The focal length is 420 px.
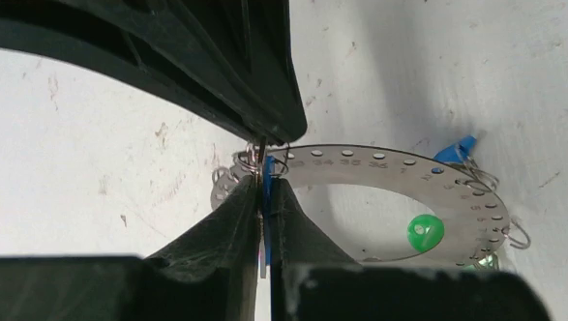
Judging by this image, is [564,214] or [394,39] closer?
[564,214]

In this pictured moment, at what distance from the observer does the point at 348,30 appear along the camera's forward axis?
0.249 meters

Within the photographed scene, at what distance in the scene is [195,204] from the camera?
33.3 centimetres

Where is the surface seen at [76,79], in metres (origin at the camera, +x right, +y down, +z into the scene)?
(-0.198, -0.077, 0.393)

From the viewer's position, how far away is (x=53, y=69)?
1.349ft

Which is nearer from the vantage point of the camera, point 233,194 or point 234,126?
point 233,194

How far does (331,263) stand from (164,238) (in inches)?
12.04

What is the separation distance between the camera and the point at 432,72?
22.8 centimetres

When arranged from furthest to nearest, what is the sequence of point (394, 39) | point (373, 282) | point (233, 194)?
point (394, 39) > point (233, 194) > point (373, 282)

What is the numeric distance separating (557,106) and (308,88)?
13.7 centimetres

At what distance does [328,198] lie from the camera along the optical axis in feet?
0.890

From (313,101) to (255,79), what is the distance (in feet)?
0.470

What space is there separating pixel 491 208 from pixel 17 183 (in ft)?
1.597

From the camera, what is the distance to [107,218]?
0.394m

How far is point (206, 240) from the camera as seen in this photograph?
0.287ft

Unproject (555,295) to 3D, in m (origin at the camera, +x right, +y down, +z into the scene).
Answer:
(0.137, 0.068, 0.213)

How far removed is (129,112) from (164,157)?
5.6 centimetres

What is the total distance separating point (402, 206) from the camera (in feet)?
0.809

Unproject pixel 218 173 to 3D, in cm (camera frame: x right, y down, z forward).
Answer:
(-4.9, 0.9, 31.1)

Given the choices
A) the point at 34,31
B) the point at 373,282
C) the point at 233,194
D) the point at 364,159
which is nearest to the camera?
the point at 373,282

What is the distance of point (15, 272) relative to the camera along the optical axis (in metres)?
0.033

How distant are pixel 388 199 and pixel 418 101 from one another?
6.0 centimetres

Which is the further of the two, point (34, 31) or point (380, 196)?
point (380, 196)
